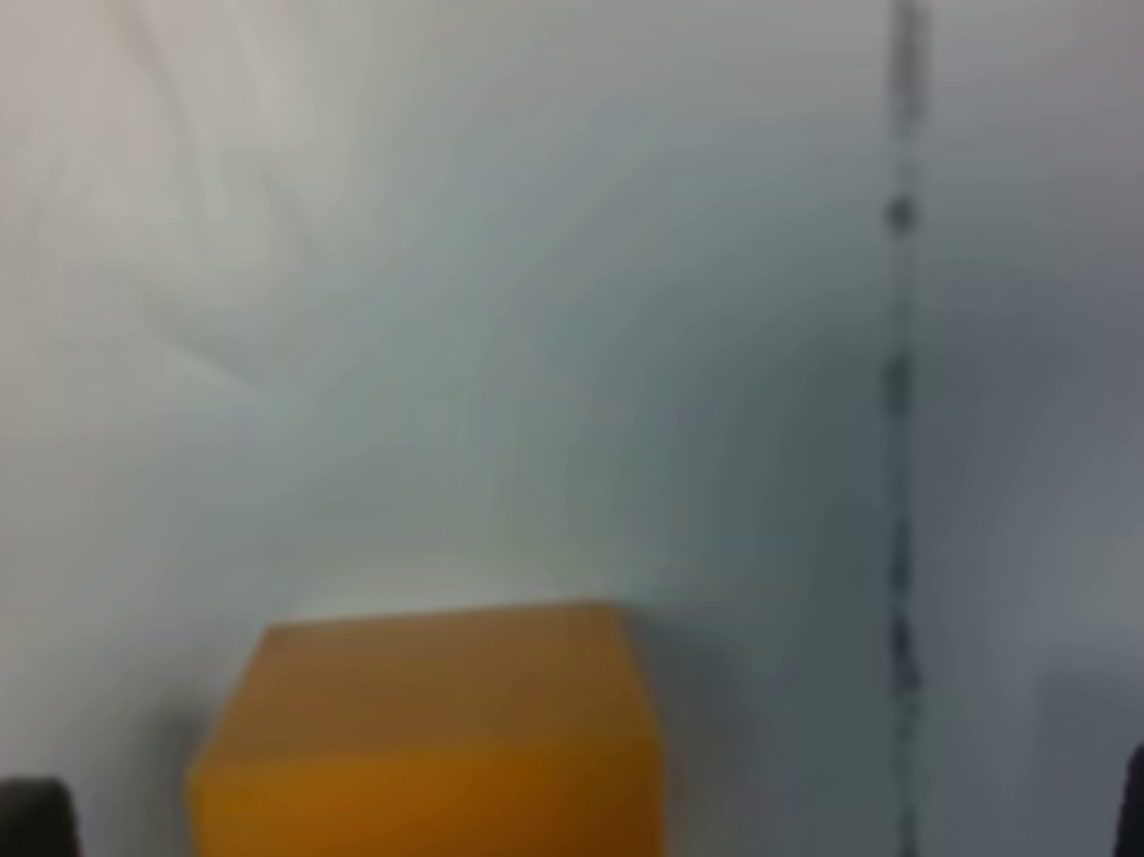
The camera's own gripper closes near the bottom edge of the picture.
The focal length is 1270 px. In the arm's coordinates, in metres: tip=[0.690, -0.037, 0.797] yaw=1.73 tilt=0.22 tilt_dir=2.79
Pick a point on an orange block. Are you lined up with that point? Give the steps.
Orange block: pixel (434, 820)
Spot straight below the gripper: (560, 802)
Error right in the image ≈ -0.012 m
Error up in the image ≈ -0.002 m
Image right, in the arm's axes = (cos(yaw), sin(yaw)) = (cos(1.73), sin(1.73)) = (-0.159, 0.987)
Image up, in the arm's axes = (-sin(yaw), cos(yaw)) = (-0.987, -0.159)
Move = error right × image right + error up × image up = -0.012 × (-0.159, 0.987) + (-0.002) × (-0.987, -0.159) = (0.004, -0.012) m
Goal = tip + move = (0.690, -0.037) + (0.004, -0.012) = (0.694, -0.049) m
Length of the move = √(0.004² + (-0.012)²) = 0.013 m
Lined up (within 0.02 m)? 0.013 < 0.02, so yes
